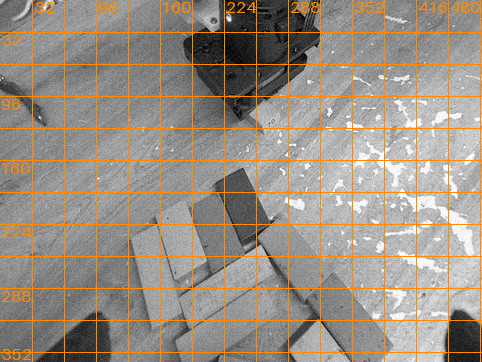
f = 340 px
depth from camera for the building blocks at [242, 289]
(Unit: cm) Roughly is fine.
26
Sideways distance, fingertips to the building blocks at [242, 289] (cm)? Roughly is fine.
3 to the left
